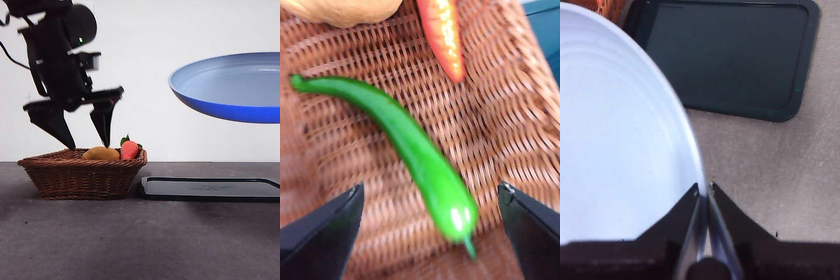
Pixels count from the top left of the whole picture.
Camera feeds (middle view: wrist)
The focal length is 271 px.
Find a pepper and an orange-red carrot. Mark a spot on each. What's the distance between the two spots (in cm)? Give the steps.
Pepper: at (395, 130), depth ≈ 18.6 cm
Orange-red carrot: at (442, 30), depth ≈ 19.7 cm
Gap across the image ≈ 8.0 cm
Depth gap = 19.7 - 18.6 = 1.1 cm
Straight-line distance = sqrt(gap across the image^2 + depth gap^2) = sqrt(8.0^2 + 1.1^2) = 8.1 cm
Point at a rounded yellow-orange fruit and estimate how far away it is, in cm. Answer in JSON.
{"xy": [341, 6], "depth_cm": 18.2}
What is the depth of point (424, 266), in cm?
20.2
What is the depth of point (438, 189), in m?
0.17
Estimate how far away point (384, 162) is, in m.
0.21
